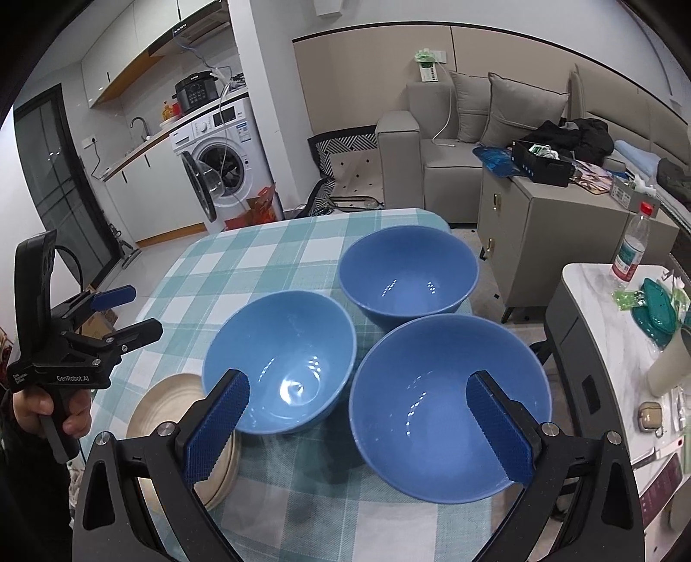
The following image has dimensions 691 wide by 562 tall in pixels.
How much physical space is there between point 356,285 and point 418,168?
0.908m

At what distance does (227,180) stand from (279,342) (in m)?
1.445

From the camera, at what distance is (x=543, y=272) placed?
59.0cm

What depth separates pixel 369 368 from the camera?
0.718ft

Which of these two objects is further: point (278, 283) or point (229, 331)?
point (278, 283)

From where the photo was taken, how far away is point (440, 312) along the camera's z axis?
24.0cm

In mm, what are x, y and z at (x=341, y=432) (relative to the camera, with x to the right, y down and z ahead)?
(-18, 141, 258)

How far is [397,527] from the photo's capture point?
0.578 feet

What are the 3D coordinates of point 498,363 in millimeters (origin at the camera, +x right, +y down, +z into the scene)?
(131, 59, 218)

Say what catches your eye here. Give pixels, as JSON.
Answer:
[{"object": "water bottle", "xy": [632, 246]}]

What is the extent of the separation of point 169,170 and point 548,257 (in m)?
2.110

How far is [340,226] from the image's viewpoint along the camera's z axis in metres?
0.540

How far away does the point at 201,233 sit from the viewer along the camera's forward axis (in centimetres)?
172.9

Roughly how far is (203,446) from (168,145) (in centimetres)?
194.3

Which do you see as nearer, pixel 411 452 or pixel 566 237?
pixel 411 452

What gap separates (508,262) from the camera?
66.8 cm

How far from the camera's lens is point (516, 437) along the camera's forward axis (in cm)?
6.5

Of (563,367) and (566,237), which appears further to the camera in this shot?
(566,237)
